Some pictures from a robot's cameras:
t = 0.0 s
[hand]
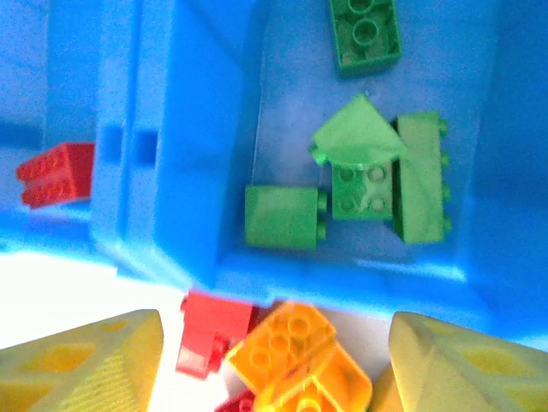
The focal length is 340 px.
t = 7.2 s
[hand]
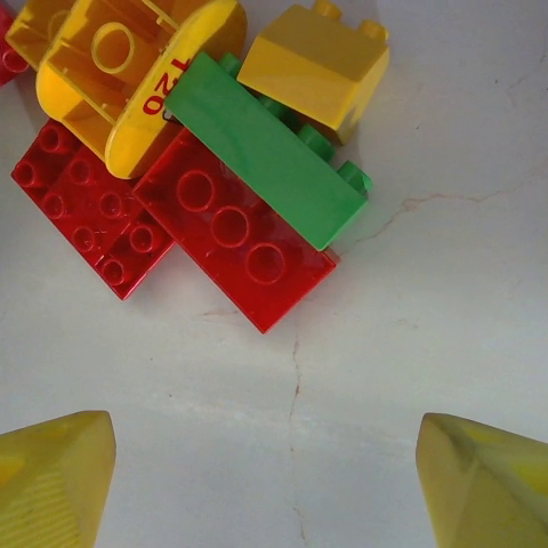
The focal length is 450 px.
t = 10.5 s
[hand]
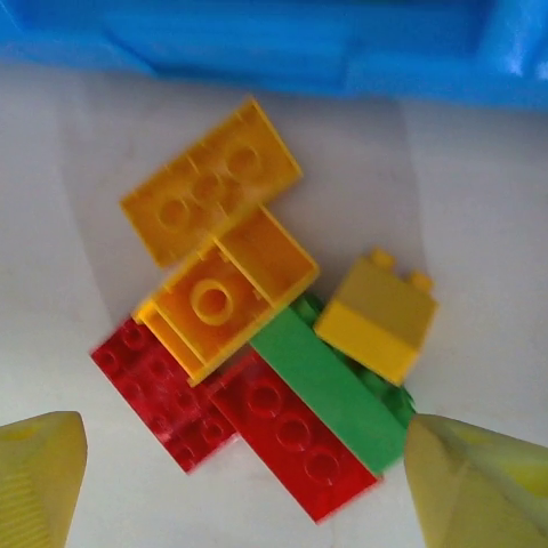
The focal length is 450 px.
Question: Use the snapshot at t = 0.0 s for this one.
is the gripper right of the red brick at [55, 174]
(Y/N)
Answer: Y

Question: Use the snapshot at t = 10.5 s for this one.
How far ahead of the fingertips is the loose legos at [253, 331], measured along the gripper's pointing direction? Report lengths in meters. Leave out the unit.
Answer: 0.052

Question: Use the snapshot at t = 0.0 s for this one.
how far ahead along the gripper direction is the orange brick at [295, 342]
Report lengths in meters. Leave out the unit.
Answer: 0.070

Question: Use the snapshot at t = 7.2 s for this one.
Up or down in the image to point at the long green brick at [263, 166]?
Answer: up

